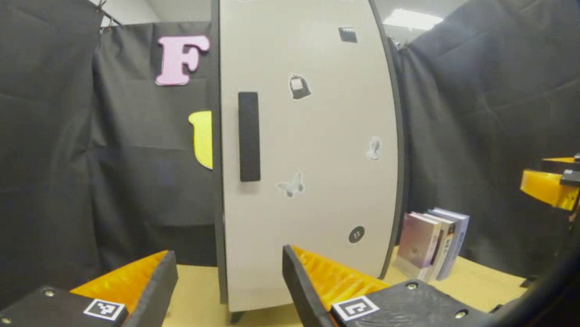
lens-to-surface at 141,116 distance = 0.740m.
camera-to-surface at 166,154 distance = 0.774m.
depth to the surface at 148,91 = 0.744m.
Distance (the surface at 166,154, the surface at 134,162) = 0.117m.
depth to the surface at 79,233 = 0.593m.
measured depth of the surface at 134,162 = 0.732m.
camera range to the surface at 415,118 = 0.910m.
